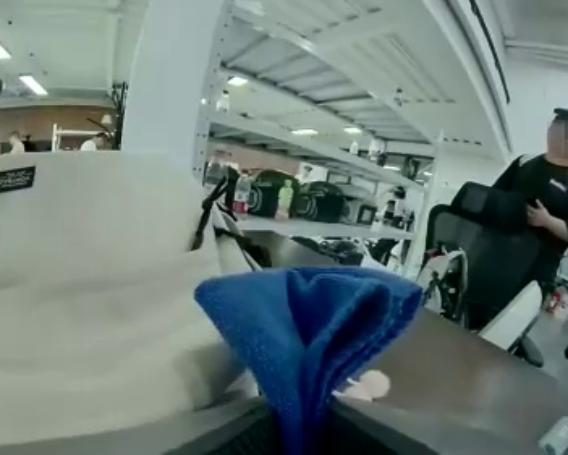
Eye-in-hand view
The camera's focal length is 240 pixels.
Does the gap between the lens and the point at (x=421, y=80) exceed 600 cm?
No.
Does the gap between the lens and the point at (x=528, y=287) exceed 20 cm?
Yes.
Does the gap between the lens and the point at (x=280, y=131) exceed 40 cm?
Yes.
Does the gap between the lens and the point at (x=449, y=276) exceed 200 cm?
No.
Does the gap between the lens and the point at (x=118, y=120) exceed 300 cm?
No.
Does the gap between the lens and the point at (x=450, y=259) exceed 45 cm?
Yes.
